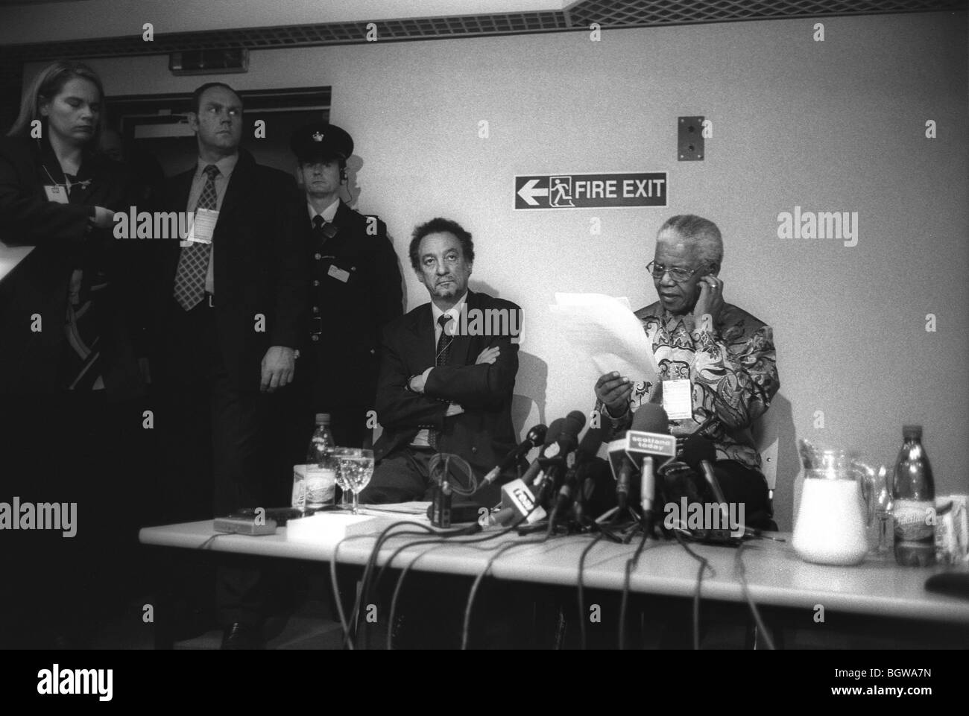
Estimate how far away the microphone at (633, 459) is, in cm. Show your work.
Edges: (659, 404), (619, 510)
Physical span parallel to the image plane ≈ 20.8 cm
Span in pixels = √((659 - 619)² + (510 - 404)²) = 113 px
Focal length ≈ 800 px
Depth = focal length × physical span / span in pixels = 800 × 20.8 / 113 = 147.3 cm
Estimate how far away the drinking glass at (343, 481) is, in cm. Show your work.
Edges: (345, 447), (342, 507)
Physical span parallel to the image plane ≈ 13.9 cm
Span in pixels = √((345 - 342)² + (507 - 447)²) = 60 px
Depth = focal length × physical span / span in pixels = 800 × 13.9 / 60 = 185.3 cm
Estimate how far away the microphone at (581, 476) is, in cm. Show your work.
Edges: (592, 427), (571, 519)
Physical span parallel to the image plane ≈ 18.1 cm
Span in pixels = √((592 - 571)² + (519 - 427)²) = 94 px
Depth = focal length × physical span / span in pixels = 800 × 18.1 / 94 = 154.0 cm
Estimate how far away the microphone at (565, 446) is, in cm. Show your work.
Edges: (577, 410), (546, 508)
Physical span parallel to the image plane ≈ 19.9 cm
Span in pixels = √((577 - 546)² + (508 - 410)²) = 103 px
Depth = focal length × physical span / span in pixels = 800 × 19.9 / 103 = 154.6 cm
